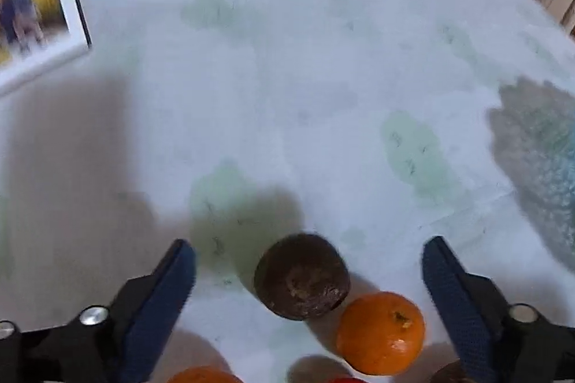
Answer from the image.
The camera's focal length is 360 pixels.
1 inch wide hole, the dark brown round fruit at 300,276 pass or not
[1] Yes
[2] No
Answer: 2
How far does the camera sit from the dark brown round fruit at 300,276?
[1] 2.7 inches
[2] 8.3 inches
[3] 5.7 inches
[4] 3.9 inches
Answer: 3
